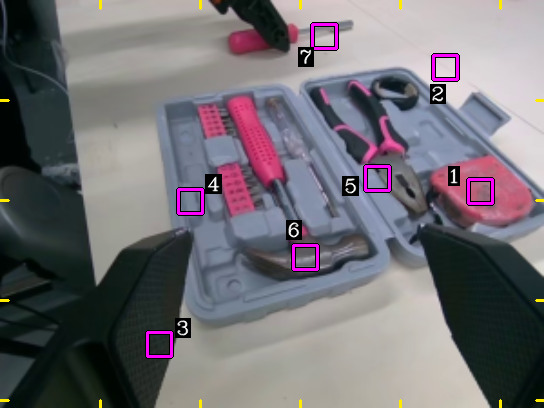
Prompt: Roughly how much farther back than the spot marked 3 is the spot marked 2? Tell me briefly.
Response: 312 mm, approximately.

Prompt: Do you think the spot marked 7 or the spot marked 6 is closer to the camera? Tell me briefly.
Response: The spot marked 6, by the look of it.

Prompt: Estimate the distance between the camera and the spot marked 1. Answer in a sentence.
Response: It's 228 mm away.

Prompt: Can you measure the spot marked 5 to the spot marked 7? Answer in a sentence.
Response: My estimate is 268 mm.

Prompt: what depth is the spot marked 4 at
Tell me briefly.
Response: Estimated at 222 mm.

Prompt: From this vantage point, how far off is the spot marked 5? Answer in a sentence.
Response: The depth is 242 mm.

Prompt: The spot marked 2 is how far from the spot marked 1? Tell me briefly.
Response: Estimated: 226 mm.

